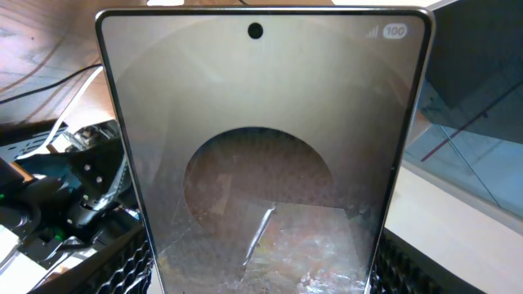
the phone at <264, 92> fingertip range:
5 cm
